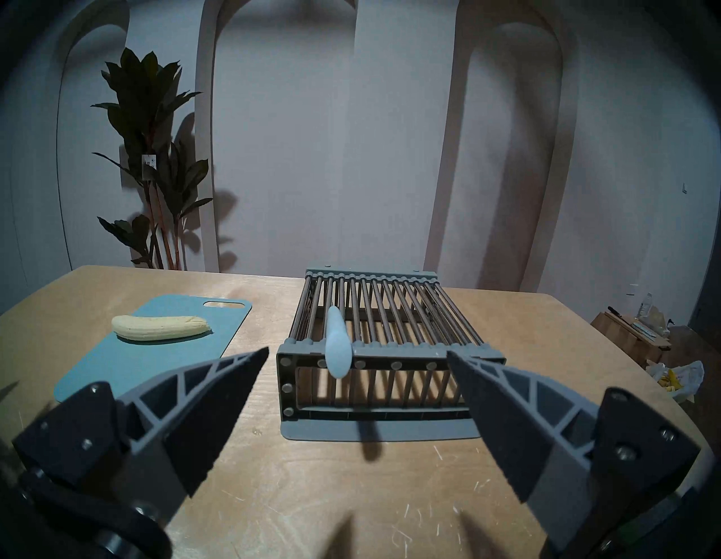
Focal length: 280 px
### What's the range from the camera to the surface at (285,274)?
about 1.82 meters

### need distance the surface at (292,100) to the surface at (365,85)
about 0.44 meters

### distance from camera to the surface at (597,280)?
about 1.66 meters

